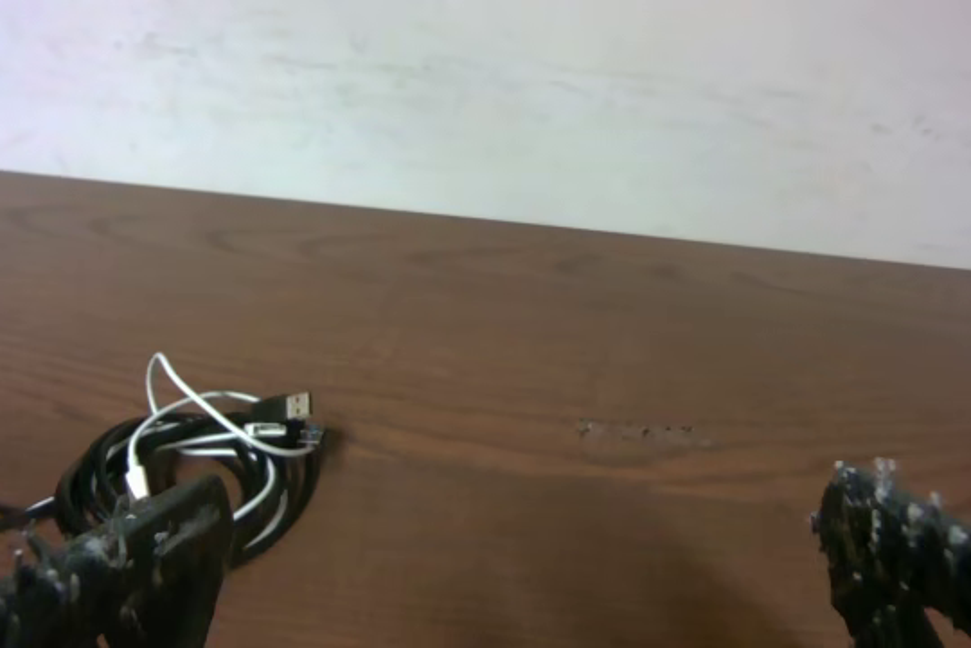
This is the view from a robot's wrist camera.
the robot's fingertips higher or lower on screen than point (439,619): Higher.
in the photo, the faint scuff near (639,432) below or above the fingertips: Above.
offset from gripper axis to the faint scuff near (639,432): Right by 73 millimeters; down by 136 millimeters.
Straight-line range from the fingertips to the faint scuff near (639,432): 270 millimeters.
